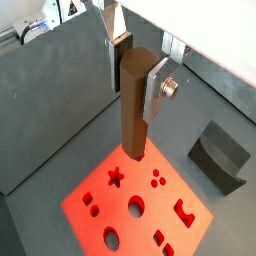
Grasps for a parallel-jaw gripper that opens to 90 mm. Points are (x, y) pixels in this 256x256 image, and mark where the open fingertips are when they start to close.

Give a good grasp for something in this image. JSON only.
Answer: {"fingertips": [[197, 166], [211, 152]]}

